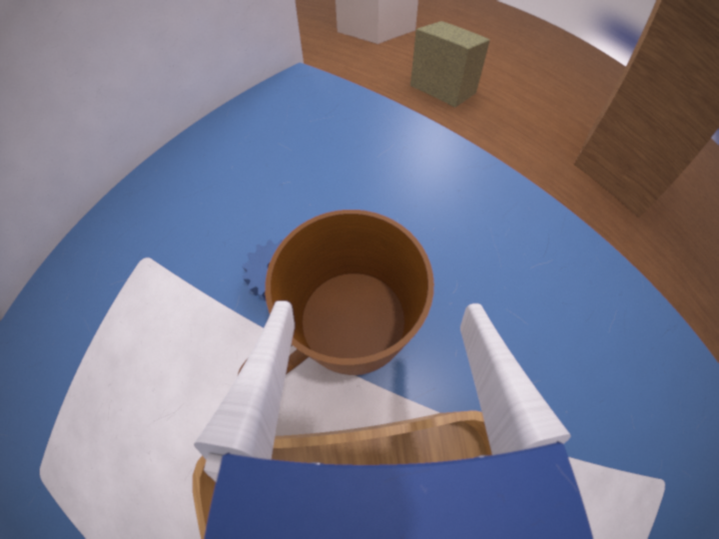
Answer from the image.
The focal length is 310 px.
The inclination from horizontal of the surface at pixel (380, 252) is 87°.
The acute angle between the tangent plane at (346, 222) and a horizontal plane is 87°.
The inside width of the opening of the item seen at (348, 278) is 9 cm.
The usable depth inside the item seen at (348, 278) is 8 cm.
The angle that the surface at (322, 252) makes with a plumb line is 3°.
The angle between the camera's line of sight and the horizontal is 64°.
